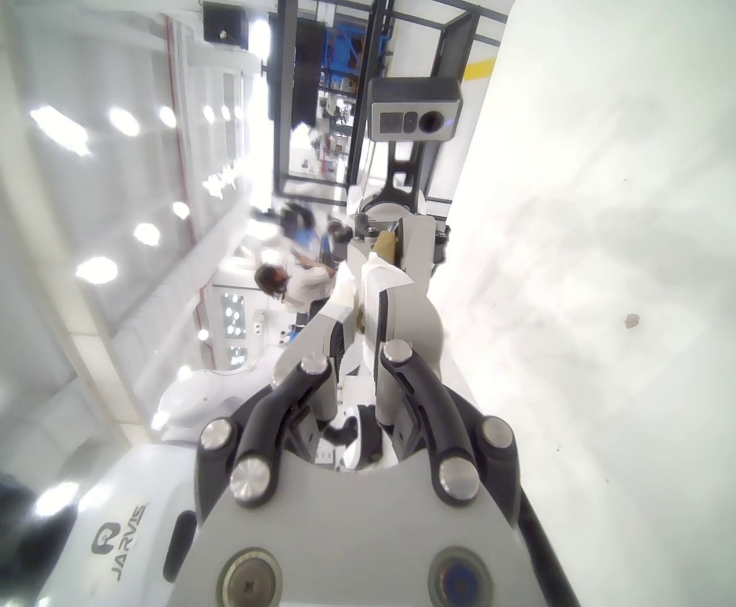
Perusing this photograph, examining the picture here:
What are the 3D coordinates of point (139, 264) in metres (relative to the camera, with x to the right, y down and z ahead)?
(-3.340, -0.414, 4.025)

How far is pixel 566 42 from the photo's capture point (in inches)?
12.24

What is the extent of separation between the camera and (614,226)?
0.254 m

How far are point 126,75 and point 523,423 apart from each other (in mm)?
5246

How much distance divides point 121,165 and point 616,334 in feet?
16.448

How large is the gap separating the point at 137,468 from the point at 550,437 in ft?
1.677

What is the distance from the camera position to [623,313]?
0.240 meters

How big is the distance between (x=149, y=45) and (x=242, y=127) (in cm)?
166.5

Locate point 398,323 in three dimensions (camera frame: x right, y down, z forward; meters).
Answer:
(0.013, 0.011, 0.098)

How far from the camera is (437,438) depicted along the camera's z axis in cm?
6.6

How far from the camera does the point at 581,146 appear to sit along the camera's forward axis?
0.295 m

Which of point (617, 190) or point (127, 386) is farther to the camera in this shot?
point (127, 386)

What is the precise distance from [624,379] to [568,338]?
0.226ft

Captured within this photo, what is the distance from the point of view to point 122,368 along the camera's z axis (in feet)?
11.918

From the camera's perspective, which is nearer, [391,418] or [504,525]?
[504,525]

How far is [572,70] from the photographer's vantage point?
304 mm

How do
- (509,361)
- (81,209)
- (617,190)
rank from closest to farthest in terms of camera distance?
(617,190) → (509,361) → (81,209)

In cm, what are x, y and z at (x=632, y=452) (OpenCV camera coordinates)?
(23.3, 13.7, 21.6)

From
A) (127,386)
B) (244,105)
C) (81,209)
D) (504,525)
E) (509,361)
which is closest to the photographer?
(504,525)

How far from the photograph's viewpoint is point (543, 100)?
352 millimetres

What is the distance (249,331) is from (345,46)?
502.7cm

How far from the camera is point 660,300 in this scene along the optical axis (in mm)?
209

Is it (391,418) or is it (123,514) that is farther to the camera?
(123,514)
